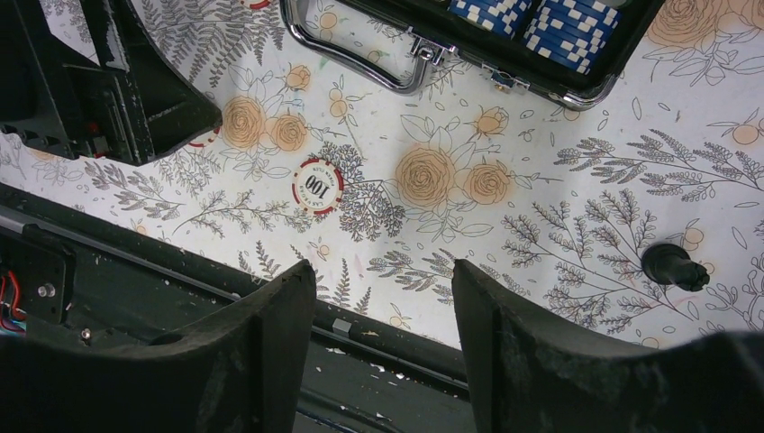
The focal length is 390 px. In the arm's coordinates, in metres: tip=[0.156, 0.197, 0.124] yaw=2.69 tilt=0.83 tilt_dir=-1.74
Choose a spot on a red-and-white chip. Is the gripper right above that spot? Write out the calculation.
Red-and-white chip: pixel (316, 180)
Where the gripper would land: (438, 232)
Offset right in the image ~ -0.088 m
Offset up in the image ~ 0.035 m
Image right, in the arm's axes = (cos(yaw), sin(yaw)) = (cos(2.69), sin(2.69)) = (-0.900, 0.436)
Image up, in the arm's axes = (-sin(yaw), cos(yaw)) = (-0.436, -0.900)
Move = offset right * image right + offset up * image up = -0.088 * (-0.900, 0.436) + 0.035 * (-0.436, -0.900) = (0.064, -0.070) m
Goal = tip + move = (0.156, 0.197) + (0.064, -0.070) = (0.220, 0.127) m
Length of the move = sqrt(0.064**2 + (-0.070)**2) = 0.095 m
Lined up (within 0.02 m)? 0.095 >= 0.02, so no
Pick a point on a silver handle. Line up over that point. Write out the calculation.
Silver handle: pixel (343, 56)
Where the gripper would land: (438, 232)
Offset right in the image ~ -0.063 m
Offset up in the image ~ 0.118 m
Image right, in the arm's axes = (cos(yaw), sin(yaw)) = (cos(2.69), sin(2.69)) = (-0.900, 0.436)
Image up, in the arm's axes = (-sin(yaw), cos(yaw)) = (-0.436, -0.900)
Move = offset right * image right + offset up * image up = -0.063 * (-0.900, 0.436) + 0.118 * (-0.436, -0.900) = (0.005, -0.134) m
Goal = tip + move = (0.156, 0.197) + (0.005, -0.134) = (0.161, 0.063) m
Length of the move = sqrt(0.005**2 + (-0.134)**2) = 0.134 m
Lined up before the move (within 0.02 m)? 0.134 >= 0.02, so no
